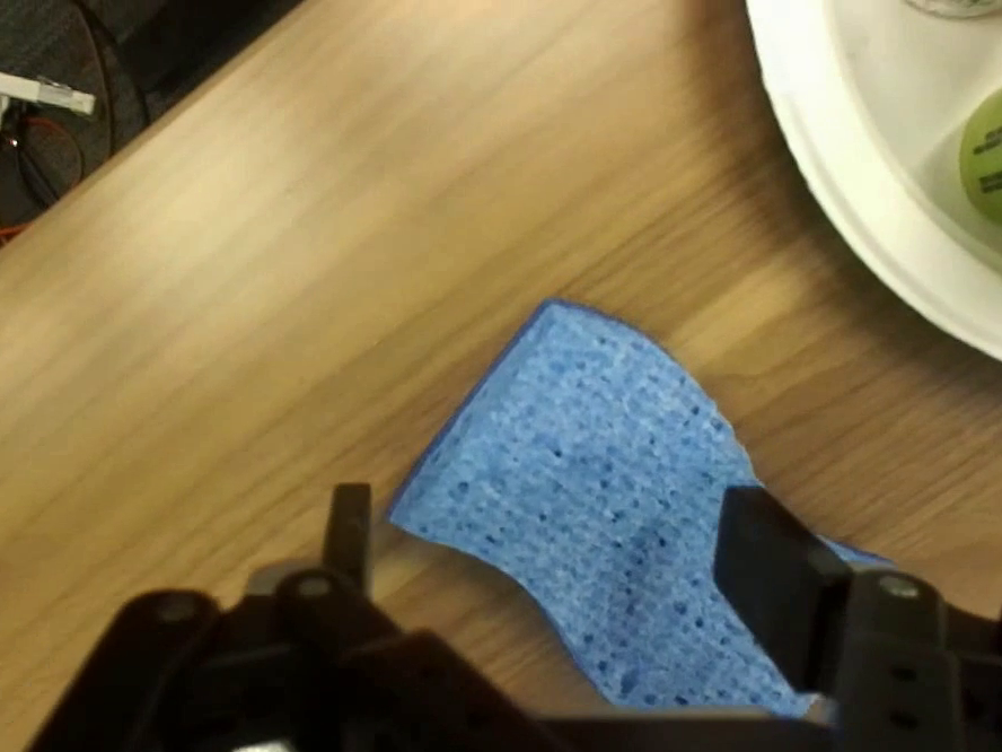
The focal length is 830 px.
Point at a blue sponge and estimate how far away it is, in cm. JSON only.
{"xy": [586, 458], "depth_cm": 18.9}
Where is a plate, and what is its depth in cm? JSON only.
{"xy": [881, 71], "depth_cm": 19.5}
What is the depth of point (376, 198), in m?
0.203
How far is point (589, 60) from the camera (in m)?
0.198
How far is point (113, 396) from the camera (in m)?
0.209
